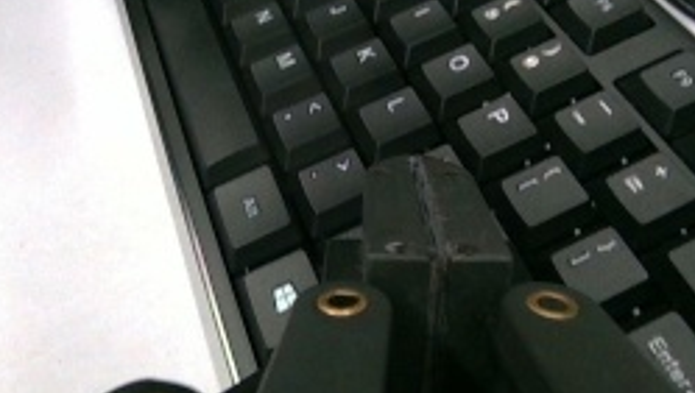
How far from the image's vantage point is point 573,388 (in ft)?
0.180

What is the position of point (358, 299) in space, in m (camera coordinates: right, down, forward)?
(0.001, 0.011, 0.068)

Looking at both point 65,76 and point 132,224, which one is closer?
point 132,224

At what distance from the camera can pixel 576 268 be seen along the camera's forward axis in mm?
117

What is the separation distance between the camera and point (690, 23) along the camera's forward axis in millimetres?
168

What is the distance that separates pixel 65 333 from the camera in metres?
0.149

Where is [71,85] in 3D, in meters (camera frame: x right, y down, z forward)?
(-0.088, -0.036, 0.192)

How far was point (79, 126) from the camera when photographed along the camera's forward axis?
183mm

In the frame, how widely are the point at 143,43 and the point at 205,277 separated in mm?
80

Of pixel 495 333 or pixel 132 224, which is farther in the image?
pixel 132 224

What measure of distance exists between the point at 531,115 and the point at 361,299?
0.088 meters

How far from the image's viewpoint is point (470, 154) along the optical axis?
0.136 meters

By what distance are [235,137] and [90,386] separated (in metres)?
0.066

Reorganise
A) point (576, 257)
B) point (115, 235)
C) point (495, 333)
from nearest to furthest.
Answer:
point (495, 333)
point (576, 257)
point (115, 235)

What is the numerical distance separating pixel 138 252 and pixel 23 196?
0.145ft

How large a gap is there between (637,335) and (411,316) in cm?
5.9

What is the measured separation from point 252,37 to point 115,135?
0.168ft

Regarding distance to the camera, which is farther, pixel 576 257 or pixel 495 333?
pixel 576 257

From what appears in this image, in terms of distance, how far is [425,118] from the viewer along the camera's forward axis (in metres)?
0.141

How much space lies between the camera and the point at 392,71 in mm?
150

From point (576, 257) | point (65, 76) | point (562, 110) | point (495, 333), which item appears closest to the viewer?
point (495, 333)

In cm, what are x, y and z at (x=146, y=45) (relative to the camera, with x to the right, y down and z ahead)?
(-5.9, -4.5, 17.7)

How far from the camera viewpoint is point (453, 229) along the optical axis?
2.90 inches
